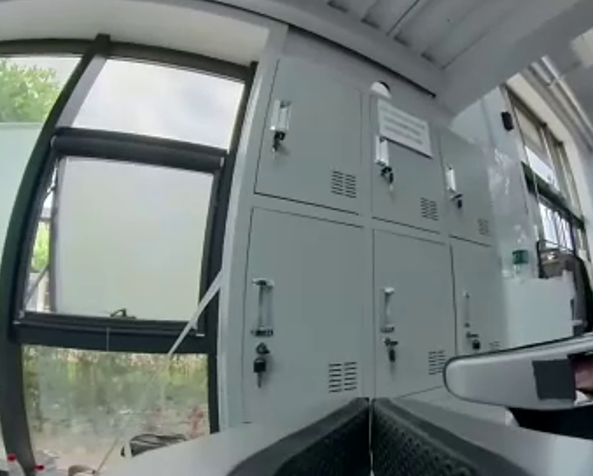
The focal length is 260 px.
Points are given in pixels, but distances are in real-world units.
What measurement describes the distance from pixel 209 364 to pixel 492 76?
230.9 centimetres

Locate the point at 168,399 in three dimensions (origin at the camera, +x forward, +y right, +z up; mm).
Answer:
(1019, -588, -675)

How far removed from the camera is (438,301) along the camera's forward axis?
2.098 feet

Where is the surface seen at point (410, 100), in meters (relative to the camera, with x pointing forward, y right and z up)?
(1.575, 0.711, 0.944)

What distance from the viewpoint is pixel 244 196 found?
551mm

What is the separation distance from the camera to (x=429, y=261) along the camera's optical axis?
26.24 inches

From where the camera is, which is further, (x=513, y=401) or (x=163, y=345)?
(x=163, y=345)

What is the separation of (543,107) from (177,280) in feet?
19.966

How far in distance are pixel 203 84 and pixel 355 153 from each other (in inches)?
49.28

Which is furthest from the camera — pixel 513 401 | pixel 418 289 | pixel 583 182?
pixel 583 182

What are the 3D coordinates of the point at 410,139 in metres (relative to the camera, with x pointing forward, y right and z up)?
(0.766, 0.344, 0.323)

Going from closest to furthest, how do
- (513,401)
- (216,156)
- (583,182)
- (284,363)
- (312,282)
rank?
(513,401), (284,363), (312,282), (216,156), (583,182)

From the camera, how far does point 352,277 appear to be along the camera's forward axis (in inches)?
22.76

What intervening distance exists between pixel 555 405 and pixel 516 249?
41.96 inches

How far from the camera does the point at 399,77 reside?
1605 millimetres

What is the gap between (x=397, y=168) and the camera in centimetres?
71.7

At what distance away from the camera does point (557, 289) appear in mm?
782

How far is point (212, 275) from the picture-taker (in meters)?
1.187

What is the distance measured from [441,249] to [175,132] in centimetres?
136.3

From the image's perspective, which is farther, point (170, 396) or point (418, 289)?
point (170, 396)

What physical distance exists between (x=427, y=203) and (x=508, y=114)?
250.9cm

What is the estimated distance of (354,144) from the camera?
2.243 feet
